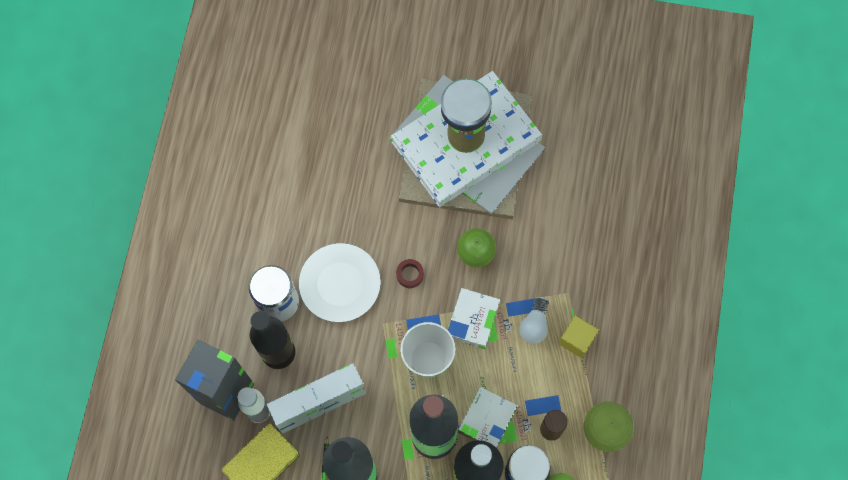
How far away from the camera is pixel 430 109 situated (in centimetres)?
225.7

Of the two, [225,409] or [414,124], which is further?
[414,124]

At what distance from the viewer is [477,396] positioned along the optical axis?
209.6 centimetres

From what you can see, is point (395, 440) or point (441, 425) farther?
point (395, 440)

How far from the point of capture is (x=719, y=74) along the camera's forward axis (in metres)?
2.303

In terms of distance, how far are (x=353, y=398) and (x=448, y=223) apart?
35.8 cm

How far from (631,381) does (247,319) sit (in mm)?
676

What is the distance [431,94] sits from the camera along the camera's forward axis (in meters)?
2.266

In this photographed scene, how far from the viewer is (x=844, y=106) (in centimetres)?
300.8

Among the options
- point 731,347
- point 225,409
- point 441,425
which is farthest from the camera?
point 731,347

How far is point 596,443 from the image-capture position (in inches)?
80.45

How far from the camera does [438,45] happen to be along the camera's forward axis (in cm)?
232.8

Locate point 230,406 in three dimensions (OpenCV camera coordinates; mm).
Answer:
(-320, 275, 2048)

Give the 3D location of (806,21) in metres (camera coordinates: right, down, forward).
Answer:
(0.951, -0.544, 3.079)

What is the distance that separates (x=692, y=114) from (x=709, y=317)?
0.385m

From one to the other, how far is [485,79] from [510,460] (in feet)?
2.272

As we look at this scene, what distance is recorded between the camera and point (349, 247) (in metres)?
2.196
